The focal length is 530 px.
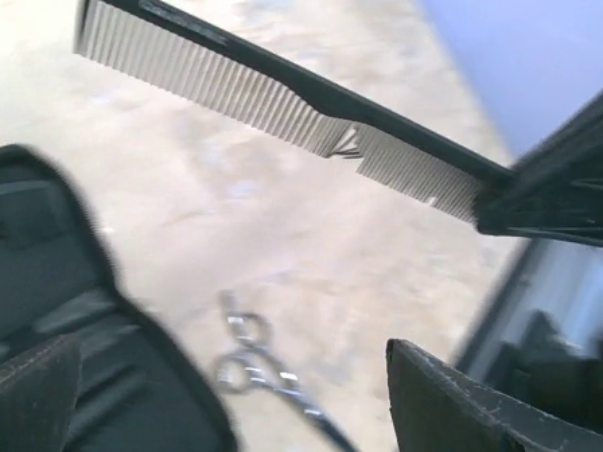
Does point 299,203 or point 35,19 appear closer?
point 35,19

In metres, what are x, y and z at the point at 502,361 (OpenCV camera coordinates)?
(0.189, 0.128, 0.501)

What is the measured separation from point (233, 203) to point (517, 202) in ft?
0.670

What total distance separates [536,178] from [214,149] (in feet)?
0.741

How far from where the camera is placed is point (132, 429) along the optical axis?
255 mm

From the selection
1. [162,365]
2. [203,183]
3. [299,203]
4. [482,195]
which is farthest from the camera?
[299,203]

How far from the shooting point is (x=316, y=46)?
475mm

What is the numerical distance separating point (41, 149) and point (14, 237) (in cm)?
6.0

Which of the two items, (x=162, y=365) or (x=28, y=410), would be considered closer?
(x=28, y=410)

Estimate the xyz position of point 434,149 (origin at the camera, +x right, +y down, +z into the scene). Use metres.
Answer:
(0.049, -0.028, 0.203)

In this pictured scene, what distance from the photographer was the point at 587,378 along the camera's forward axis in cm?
43.5

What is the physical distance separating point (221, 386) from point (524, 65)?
1.719 feet

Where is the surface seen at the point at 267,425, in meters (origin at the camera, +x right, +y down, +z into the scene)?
(-0.022, 0.127, 0.324)

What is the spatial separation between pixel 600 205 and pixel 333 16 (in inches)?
14.46

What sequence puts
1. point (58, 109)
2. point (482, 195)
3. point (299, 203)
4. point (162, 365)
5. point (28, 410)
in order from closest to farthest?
point (28, 410) < point (482, 195) < point (162, 365) < point (58, 109) < point (299, 203)

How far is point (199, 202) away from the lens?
345 millimetres

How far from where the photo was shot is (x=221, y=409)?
276mm

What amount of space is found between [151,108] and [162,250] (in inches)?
3.86

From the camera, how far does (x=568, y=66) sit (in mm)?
610

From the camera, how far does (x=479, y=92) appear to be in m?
0.671

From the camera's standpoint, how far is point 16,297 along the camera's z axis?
249 millimetres

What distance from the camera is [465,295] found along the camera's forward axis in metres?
0.499

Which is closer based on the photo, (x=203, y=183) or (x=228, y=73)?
(x=228, y=73)
